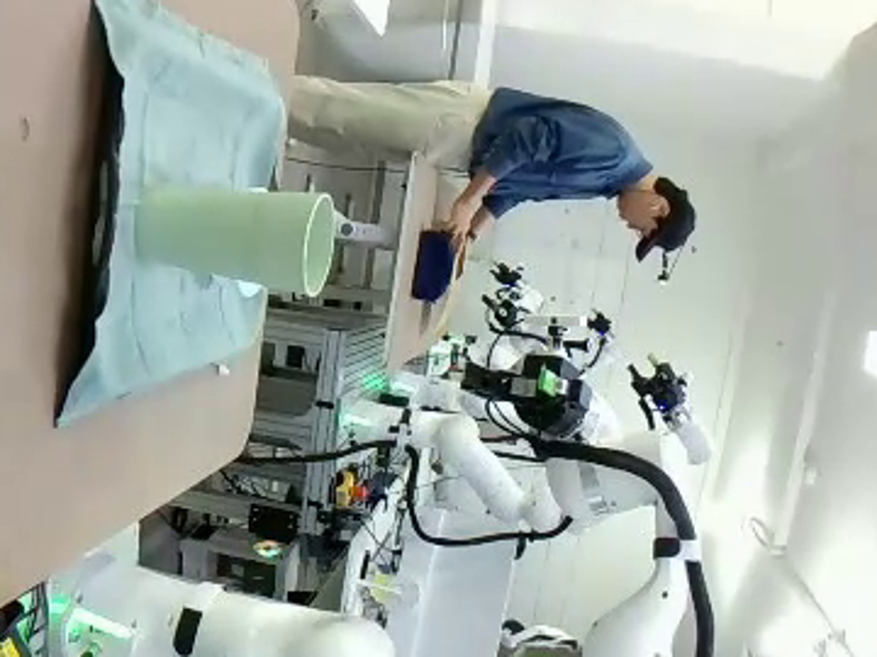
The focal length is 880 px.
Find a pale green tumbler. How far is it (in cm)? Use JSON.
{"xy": [261, 237], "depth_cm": 69.5}
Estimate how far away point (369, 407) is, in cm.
279.7
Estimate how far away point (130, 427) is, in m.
0.82
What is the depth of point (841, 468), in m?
3.54
